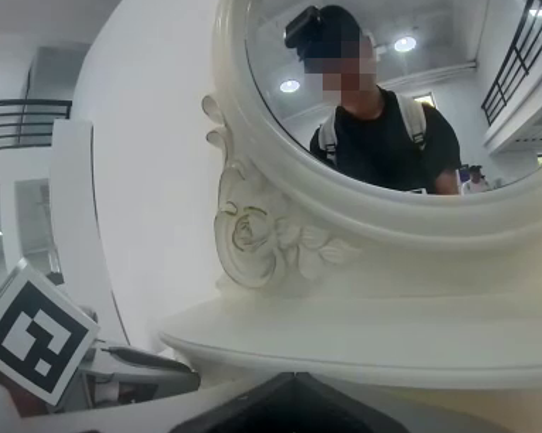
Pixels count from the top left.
**Question:** Which sits in front relative to the camera, pixel 449,387 or pixel 186,292?
**Answer:** pixel 449,387

**Question:** How far is pixel 104,194 from me, looking through this camera? (in cm) Digits only.
**Answer:** 93.1

**Question:** In this image, is pixel 163,296 over 20 cm away from the camera? Write 1 for yes and 0 for no.
**Answer:** 1

**Question:** Which is nearer to us in this shot, pixel 440,215 or pixel 457,389?
**Answer:** pixel 457,389

**Question:** Pixel 234,169 is how far from the camera? (in cm) Digits only.
**Answer:** 30.7

